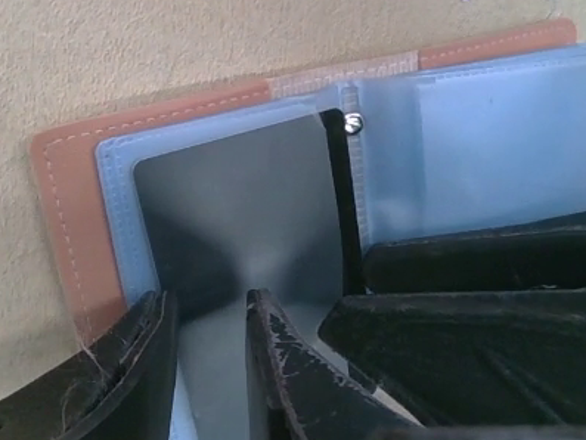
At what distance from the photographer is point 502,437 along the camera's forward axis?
0.03 m

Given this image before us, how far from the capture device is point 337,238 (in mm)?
170

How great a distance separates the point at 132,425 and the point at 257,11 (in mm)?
102

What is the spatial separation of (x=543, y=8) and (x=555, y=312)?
10.5 centimetres

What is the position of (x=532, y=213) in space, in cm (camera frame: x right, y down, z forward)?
(7.0, -0.2, 19.3)

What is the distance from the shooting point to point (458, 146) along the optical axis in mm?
178

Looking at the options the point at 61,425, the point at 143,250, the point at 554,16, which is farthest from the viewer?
the point at 554,16

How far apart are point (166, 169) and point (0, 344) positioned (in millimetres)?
56

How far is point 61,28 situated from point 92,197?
0.125 ft

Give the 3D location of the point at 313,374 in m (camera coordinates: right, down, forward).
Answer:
(0.003, 0.022, 0.093)

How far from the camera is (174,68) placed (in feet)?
0.48

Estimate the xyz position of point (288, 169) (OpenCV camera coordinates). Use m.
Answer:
(-0.002, -0.013, 0.160)

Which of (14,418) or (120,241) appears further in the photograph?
(120,241)

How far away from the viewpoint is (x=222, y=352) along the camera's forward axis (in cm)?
16.6

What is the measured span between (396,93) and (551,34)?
0.06 meters

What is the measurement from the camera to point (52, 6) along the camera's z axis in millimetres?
129

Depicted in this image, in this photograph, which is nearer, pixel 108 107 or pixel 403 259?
pixel 108 107

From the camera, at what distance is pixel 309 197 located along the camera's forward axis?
6.46 inches

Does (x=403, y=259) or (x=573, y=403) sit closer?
(x=573, y=403)

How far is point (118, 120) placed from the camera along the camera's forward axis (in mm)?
142

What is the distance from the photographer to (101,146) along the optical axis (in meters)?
0.14

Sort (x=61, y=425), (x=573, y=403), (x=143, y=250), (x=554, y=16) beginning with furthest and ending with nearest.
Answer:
(x=554, y=16)
(x=143, y=250)
(x=573, y=403)
(x=61, y=425)

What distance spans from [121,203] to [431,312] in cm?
7.4
